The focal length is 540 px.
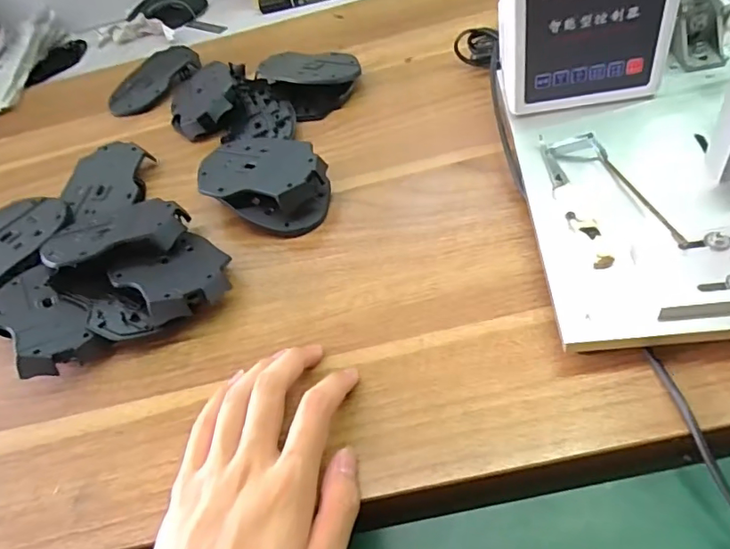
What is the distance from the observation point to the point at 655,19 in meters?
0.359

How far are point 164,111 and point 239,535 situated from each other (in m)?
0.465

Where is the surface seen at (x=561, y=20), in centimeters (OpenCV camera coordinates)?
(13.2, -17.1, 36.2)

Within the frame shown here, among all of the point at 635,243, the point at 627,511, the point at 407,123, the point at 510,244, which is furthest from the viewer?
the point at 407,123

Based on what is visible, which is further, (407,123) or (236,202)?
(407,123)

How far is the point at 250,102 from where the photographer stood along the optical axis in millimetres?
542

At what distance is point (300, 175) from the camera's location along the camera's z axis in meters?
0.415

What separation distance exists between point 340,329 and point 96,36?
2.405 ft

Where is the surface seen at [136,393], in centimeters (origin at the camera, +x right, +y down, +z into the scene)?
(-15.1, 7.9, 35.5)

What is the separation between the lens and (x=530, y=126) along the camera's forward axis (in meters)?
0.417

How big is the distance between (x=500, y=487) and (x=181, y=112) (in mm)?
471

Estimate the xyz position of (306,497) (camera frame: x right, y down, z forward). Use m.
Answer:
(-0.029, 0.111, 0.267)

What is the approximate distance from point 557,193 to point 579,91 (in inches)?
3.85

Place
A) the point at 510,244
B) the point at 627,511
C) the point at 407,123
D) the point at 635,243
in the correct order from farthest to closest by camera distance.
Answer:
the point at 407,123
the point at 510,244
the point at 635,243
the point at 627,511

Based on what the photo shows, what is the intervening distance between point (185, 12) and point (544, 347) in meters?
0.745

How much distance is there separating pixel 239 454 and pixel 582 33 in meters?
0.349

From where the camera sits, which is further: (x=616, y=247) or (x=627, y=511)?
(x=616, y=247)

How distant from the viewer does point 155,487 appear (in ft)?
1.036

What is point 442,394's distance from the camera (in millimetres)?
311

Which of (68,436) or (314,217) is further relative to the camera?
(314,217)

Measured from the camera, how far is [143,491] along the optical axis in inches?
12.34

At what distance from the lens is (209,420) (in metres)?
0.307

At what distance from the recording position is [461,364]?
320 mm
